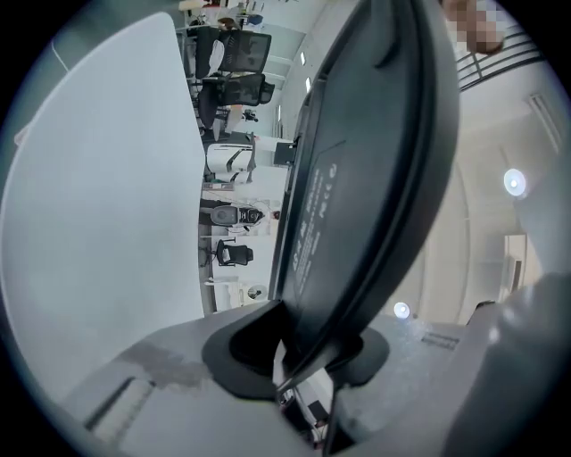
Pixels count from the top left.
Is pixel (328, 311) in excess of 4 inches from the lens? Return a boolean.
false
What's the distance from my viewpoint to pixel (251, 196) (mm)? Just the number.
3312
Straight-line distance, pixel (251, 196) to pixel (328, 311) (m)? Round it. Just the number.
3.52
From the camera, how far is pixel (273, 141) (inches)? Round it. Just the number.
106
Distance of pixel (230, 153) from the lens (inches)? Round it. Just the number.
80
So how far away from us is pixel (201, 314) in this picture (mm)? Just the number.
489
